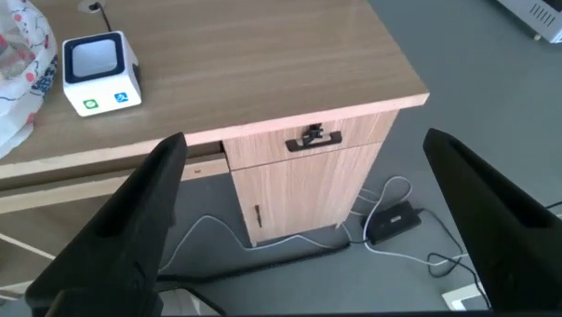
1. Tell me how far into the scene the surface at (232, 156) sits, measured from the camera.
55.1 centimetres
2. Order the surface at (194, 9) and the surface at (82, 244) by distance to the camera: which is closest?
the surface at (82, 244)
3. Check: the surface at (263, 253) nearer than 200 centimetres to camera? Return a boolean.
true
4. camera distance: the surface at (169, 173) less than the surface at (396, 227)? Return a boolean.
true
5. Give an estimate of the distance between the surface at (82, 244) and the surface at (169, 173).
3.6 centimetres
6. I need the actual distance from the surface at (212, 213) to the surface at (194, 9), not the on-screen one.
72.4 centimetres
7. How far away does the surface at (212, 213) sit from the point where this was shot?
113.2 centimetres
